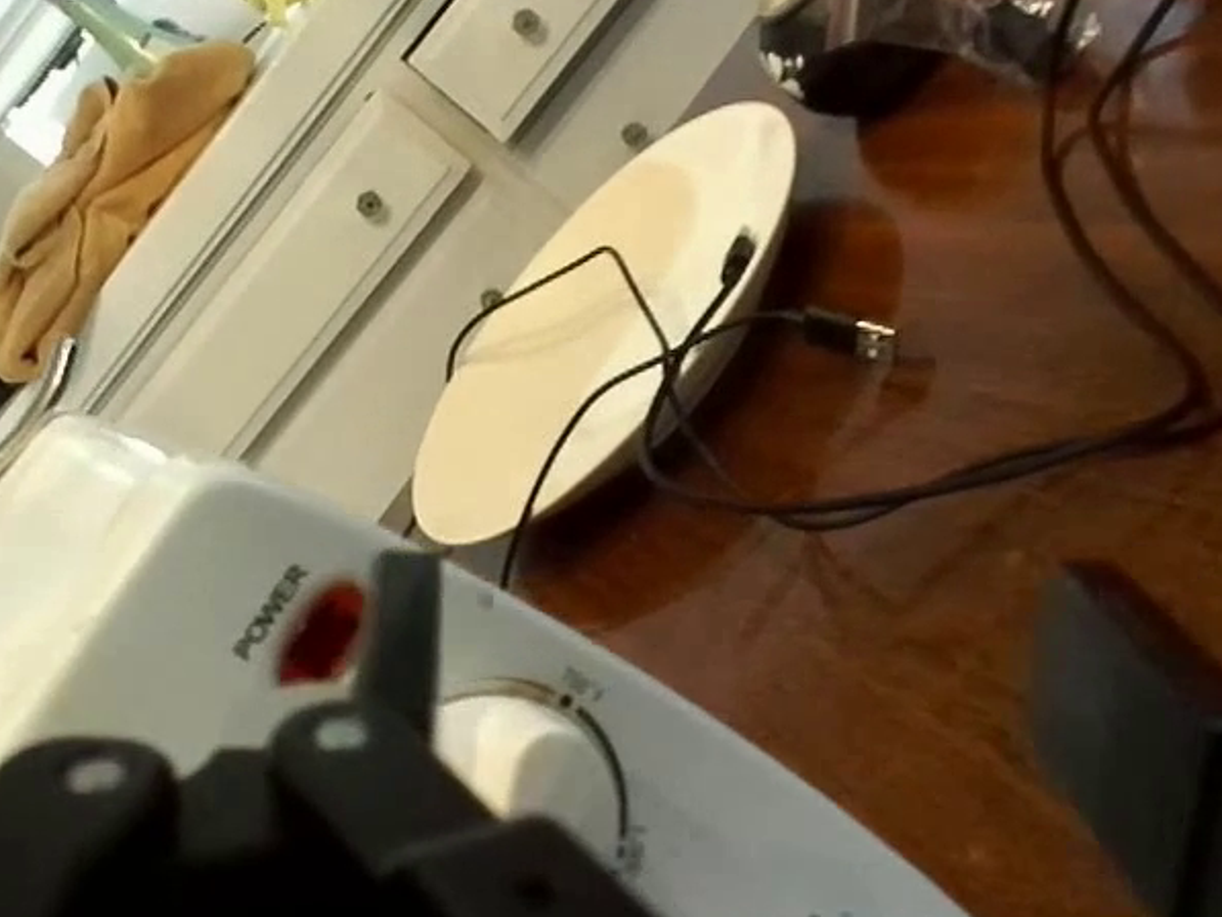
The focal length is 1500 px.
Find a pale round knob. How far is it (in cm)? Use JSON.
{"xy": [520, 754], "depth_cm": 18.1}
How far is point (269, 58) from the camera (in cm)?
167.2
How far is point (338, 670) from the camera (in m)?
0.19
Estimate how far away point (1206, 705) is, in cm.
13.0
